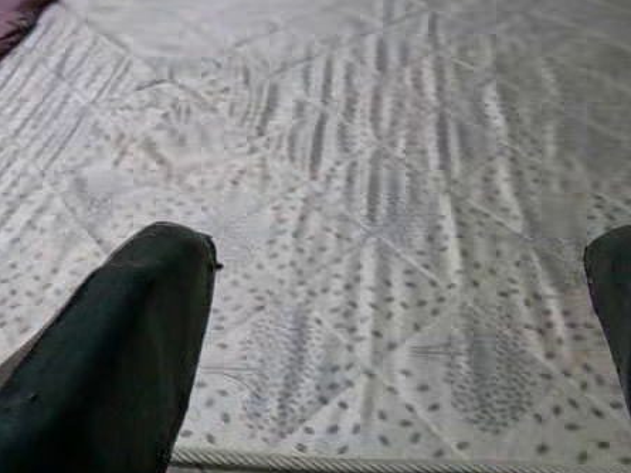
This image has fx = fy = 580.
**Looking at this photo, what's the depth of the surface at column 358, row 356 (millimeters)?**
I'd estimate 448 mm.

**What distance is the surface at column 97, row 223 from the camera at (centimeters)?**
Roughly 58 cm.

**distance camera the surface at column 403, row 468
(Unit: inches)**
It's about 15 in away.

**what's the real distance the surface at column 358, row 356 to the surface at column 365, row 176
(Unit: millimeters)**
Estimated: 207 mm.

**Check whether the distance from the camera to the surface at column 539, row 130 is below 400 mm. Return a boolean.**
False

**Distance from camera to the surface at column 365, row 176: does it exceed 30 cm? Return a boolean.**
True

